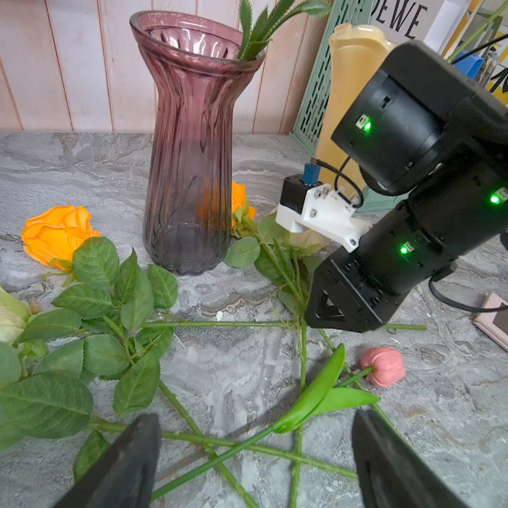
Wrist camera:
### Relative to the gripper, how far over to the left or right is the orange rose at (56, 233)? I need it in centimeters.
18.8 left

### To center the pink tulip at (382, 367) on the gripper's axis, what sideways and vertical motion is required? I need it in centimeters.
12.7 right, 13.1 down

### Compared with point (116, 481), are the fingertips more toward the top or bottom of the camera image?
top

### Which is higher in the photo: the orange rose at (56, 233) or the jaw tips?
the orange rose at (56, 233)

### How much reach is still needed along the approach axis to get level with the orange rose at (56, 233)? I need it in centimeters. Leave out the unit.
18.8

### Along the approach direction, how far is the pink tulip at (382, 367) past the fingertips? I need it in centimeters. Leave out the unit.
14.6

